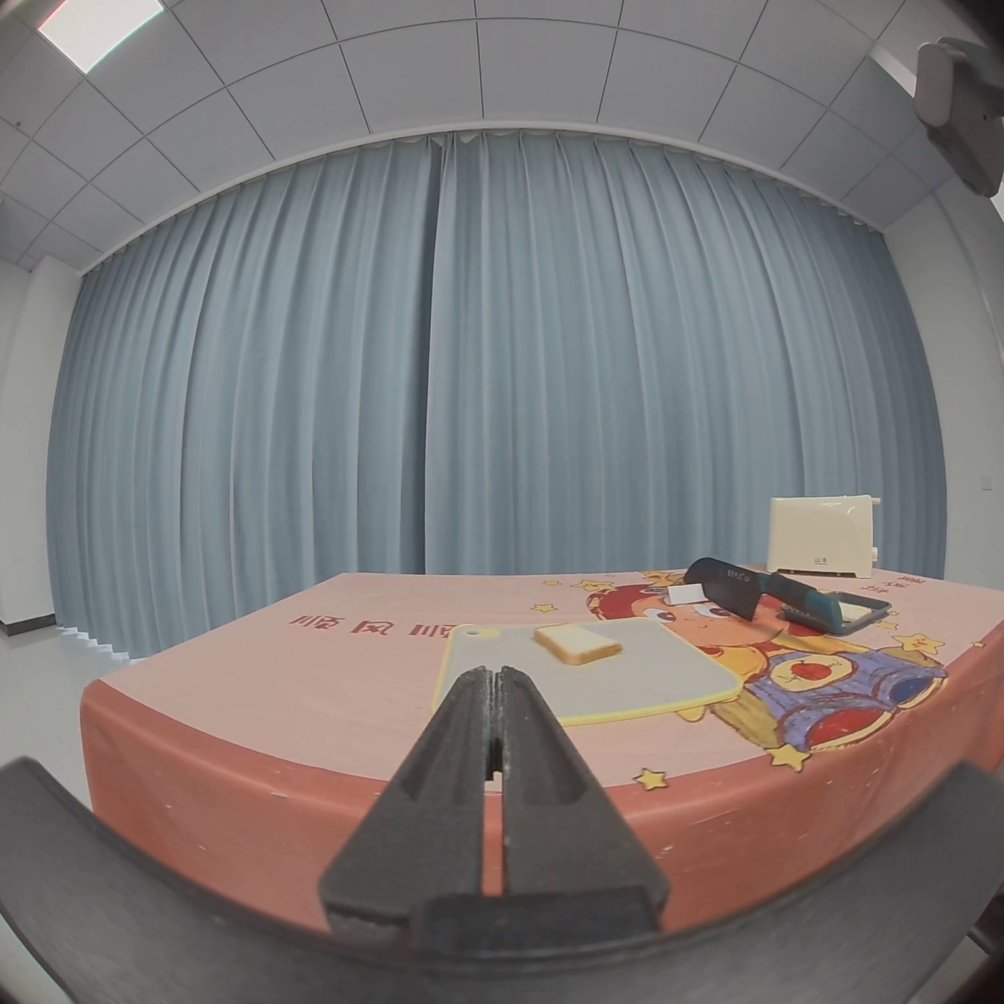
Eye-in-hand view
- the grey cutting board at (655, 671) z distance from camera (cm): 26.3
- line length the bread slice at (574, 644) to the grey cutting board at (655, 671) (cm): 8.1
